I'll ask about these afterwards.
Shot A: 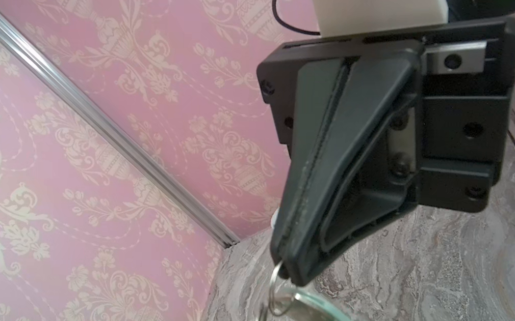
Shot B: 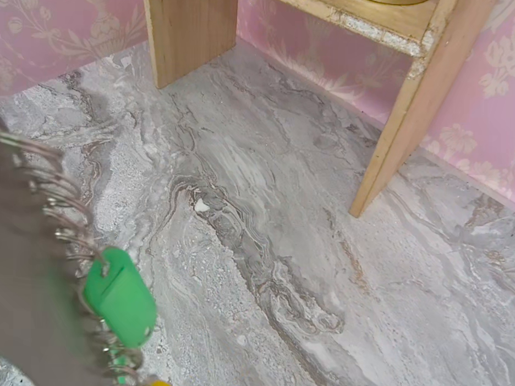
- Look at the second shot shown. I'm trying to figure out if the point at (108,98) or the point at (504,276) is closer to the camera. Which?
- Comparing how far the point at (108,98) and the point at (504,276) are from the camera, the nearer is the point at (504,276).
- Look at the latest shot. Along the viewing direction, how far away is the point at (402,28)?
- Looking through the camera, the point at (402,28) is about 360 millimeters away.
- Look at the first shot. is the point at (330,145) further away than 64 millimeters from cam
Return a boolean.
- true
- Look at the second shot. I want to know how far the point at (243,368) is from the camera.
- The camera is separated from the point at (243,368) by 355 millimeters.
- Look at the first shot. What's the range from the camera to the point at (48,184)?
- Along the camera's viewing axis, the point at (48,184) is 713 millimeters out.
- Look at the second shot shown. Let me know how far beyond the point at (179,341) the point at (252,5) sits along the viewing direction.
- From the viewpoint, the point at (252,5) is farther than the point at (179,341) by approximately 367 millimeters.
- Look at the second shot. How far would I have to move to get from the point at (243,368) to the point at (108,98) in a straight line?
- The straight-line distance between the point at (243,368) and the point at (108,98) is 467 millimeters.
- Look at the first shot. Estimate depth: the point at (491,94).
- As far as I can tell, the point at (491,94) is 131 millimeters from the camera.
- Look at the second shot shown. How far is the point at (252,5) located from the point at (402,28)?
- The distance of the point at (252,5) from the point at (402,28) is about 441 millimeters.
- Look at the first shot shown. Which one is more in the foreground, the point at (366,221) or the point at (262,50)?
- Weighing the point at (366,221) against the point at (262,50) for camera distance, the nearer is the point at (366,221).
